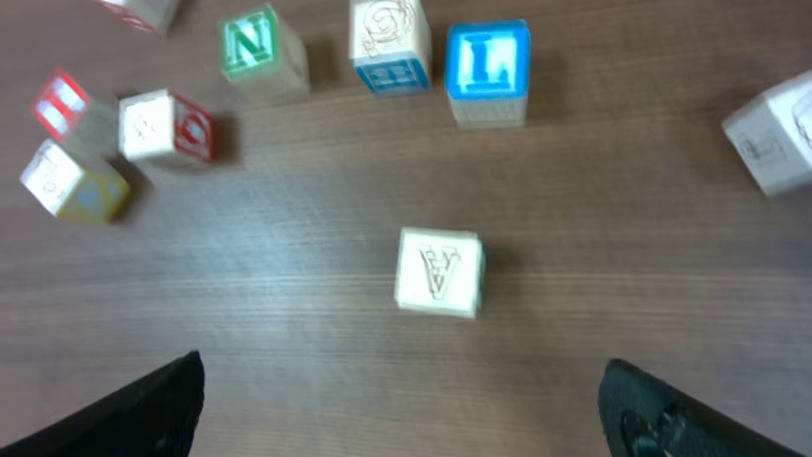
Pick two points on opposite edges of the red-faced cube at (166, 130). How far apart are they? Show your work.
True span ≈ 3.4 cm
Edges: (166, 90), (166, 160)
Span in the image = 160 − 90 = 70 px
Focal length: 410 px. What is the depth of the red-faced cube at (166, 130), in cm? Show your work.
Depth = focal length × true span ÷ span in the image = 410 × 3.4 ÷ 70 = 19.9 cm
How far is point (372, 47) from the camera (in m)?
0.176
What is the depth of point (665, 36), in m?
0.177
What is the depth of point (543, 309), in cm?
17.5
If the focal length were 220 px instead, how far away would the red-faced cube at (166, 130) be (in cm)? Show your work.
Depth = focal length × true span ÷ span in the image = 220 × 3.4 ÷ 70 = 10.7 cm
